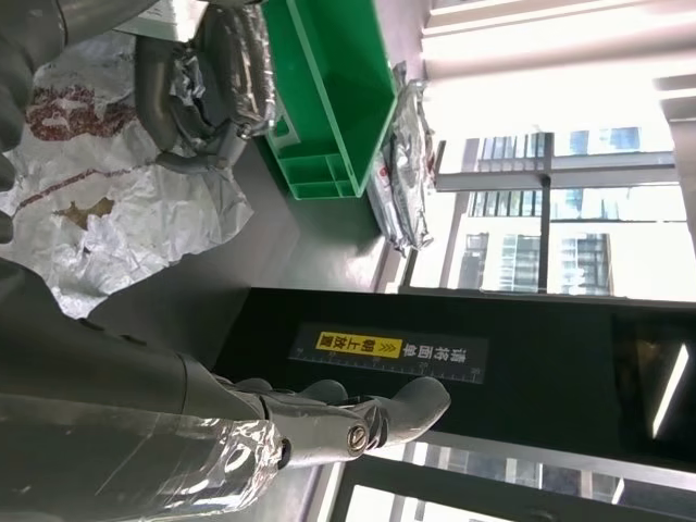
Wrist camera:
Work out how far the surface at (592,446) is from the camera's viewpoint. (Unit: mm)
The surface at (592,446) sits about 363 mm away.
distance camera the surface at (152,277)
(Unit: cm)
That's 44.5 cm.
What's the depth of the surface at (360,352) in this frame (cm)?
It's roughly 48.1 cm from the lens.
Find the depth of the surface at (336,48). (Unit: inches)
Roughly 33.0 in from the viewpoint.
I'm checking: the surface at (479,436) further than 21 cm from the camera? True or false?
true
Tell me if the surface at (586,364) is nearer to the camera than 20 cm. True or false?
false
